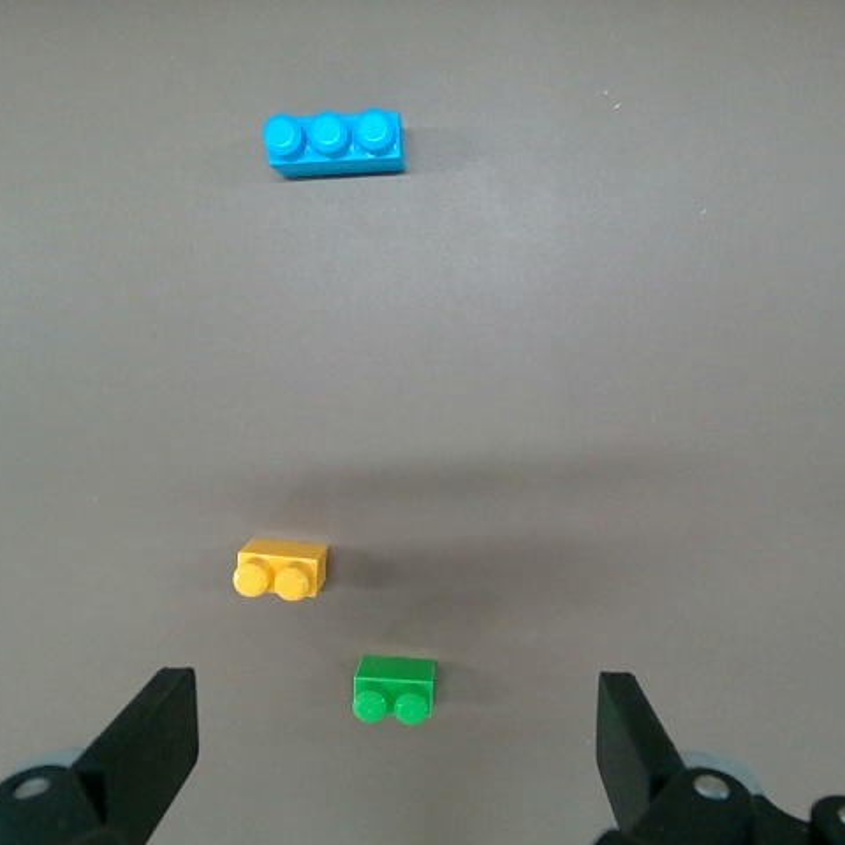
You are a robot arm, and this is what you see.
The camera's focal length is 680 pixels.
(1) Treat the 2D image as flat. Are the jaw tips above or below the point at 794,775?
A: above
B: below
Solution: A
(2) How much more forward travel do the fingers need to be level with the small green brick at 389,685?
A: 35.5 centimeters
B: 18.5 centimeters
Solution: A
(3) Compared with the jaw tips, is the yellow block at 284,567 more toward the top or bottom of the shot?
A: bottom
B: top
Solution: B
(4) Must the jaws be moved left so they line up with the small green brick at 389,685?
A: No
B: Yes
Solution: B
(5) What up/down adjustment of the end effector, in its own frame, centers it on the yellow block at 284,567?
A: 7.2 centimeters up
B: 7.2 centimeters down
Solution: B
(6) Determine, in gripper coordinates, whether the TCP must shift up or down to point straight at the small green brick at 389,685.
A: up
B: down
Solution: B
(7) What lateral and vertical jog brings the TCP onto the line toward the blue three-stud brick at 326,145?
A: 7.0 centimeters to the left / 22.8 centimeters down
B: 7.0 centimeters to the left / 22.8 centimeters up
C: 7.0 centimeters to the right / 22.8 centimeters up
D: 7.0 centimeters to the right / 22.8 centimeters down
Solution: B
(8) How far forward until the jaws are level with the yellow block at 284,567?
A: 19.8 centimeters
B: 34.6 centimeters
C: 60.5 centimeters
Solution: B
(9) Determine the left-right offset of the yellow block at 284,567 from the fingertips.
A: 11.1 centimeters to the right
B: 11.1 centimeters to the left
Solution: B
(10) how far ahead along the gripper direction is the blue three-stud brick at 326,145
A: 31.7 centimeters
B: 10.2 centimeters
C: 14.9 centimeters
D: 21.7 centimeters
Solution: A
